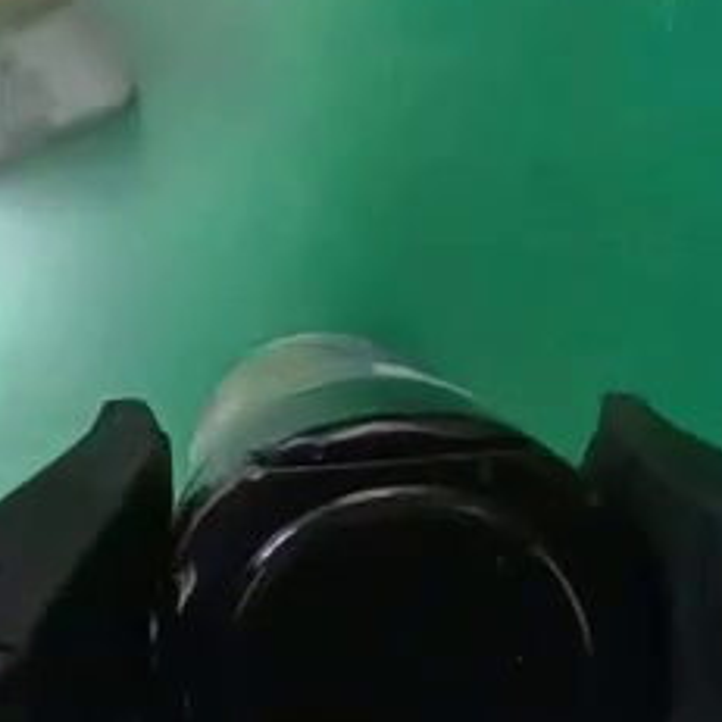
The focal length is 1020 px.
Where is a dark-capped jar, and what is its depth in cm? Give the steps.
Pixel: (392, 598)
Endpoints: (170, 582), (657, 582)
Span in the image = 657 − 170 = 487 px
Actual span ≈ 4.0 cm
Distance from the camera = focal length × actual span / span in the image = 1020 × 4.0 / 487 = 8.4 cm
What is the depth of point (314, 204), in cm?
18.7
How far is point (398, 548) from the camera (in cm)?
8.0
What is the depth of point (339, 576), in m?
0.080
